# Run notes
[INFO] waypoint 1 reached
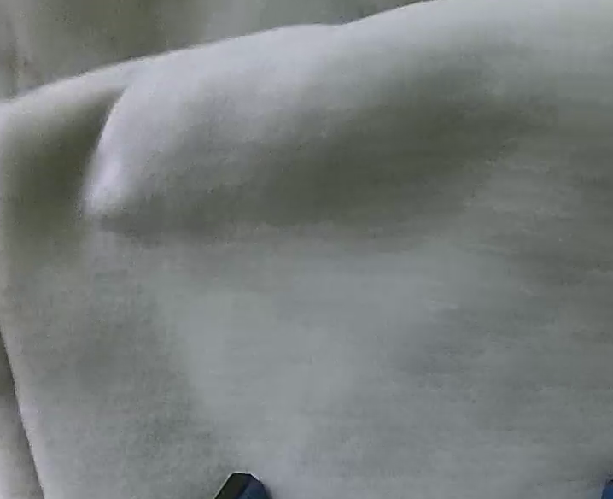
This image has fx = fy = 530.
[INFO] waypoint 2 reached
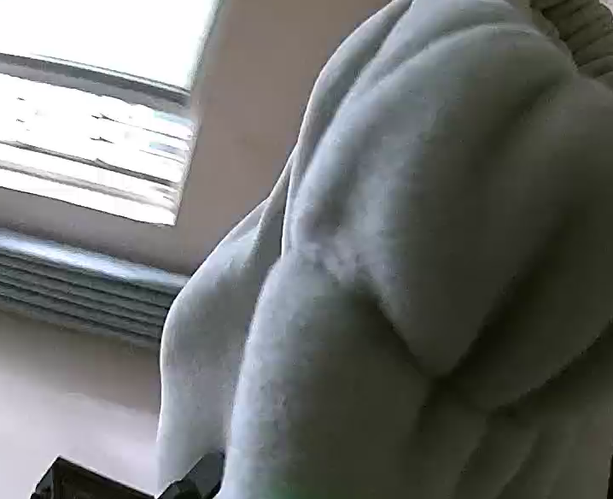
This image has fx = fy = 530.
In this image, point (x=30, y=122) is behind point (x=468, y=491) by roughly 1523 mm.
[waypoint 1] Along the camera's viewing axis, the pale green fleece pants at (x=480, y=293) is 99 mm out.
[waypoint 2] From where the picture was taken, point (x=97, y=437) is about 1631 mm away.
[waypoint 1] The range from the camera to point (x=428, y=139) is 103 mm.
